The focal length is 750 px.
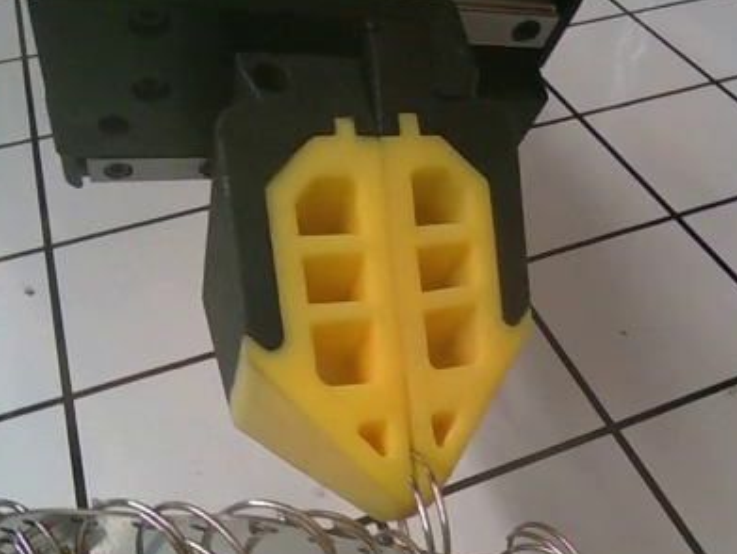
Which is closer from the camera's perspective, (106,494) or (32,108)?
(106,494)

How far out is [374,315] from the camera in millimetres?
121

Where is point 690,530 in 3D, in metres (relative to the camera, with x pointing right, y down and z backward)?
(0.117, 0.091, -0.254)

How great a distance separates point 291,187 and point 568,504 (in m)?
0.194

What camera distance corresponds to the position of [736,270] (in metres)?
0.346

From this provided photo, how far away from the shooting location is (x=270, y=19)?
0.128 metres

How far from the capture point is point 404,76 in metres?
0.130

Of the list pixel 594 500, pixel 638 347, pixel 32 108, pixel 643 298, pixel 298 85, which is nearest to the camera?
pixel 298 85

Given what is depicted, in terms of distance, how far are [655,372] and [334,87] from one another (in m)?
0.230

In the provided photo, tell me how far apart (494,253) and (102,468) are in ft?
0.710

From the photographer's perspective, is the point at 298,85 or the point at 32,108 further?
the point at 32,108

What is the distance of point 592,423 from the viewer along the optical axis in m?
0.290

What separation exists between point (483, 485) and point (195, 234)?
19.7 centimetres

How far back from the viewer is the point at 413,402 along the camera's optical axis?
0.120 metres

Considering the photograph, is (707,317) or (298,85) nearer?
(298,85)

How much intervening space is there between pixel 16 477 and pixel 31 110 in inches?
10.42

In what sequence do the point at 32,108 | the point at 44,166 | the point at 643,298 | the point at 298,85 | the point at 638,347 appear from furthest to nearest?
the point at 32,108 → the point at 44,166 → the point at 643,298 → the point at 638,347 → the point at 298,85

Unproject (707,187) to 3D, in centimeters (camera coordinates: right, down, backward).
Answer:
(18.2, -4.8, -39.2)

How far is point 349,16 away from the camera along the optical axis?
13.1 centimetres

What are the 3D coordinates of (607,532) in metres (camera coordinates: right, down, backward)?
(0.086, 0.092, -0.255)

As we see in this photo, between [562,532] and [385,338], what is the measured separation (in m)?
0.172

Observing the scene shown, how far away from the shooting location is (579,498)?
26.6cm

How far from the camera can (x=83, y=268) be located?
14.58 inches
